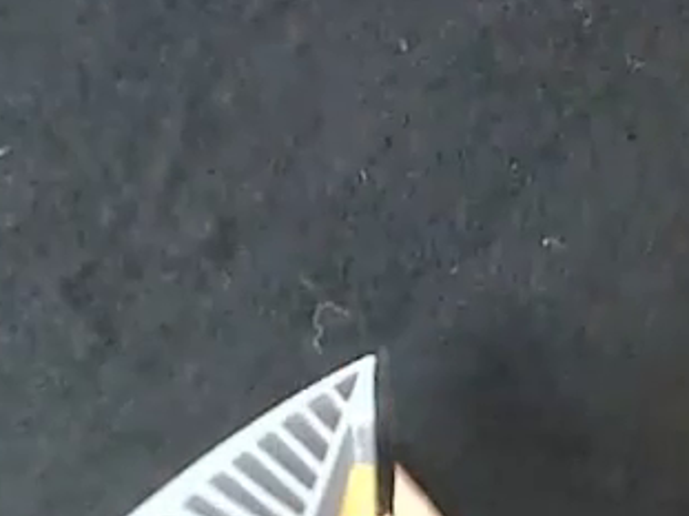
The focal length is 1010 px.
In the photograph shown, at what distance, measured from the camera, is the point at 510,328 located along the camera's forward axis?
15.1cm

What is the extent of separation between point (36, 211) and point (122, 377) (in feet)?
0.088

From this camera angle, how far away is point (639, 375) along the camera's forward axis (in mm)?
152

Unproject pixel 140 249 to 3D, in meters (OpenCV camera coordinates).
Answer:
(-0.029, -0.001, 0.150)

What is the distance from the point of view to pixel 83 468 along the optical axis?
0.497 feet

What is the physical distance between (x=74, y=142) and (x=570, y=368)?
0.263 ft

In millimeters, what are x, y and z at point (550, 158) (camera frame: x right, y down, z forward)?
(31, -15, 149)

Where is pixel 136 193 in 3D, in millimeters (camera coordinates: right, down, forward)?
(-30, -9, 149)

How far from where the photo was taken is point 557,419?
15.2 cm

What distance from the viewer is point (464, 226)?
150mm

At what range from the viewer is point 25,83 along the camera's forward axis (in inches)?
5.82

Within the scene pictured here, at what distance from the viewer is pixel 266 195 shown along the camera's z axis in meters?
0.149

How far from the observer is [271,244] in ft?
0.491

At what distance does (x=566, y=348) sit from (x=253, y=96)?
0.197 feet

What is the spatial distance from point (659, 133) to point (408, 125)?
0.125 feet

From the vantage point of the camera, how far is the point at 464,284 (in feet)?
0.493
